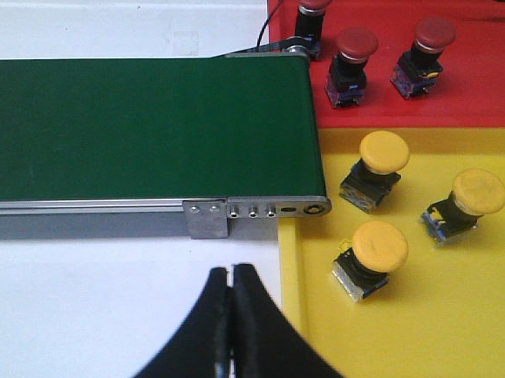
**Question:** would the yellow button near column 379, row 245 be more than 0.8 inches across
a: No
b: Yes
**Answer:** b: Yes

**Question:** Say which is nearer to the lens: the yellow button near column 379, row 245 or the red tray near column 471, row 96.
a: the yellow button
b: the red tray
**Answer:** a: the yellow button

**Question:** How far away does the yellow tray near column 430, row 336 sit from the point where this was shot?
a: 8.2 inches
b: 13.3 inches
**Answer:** b: 13.3 inches

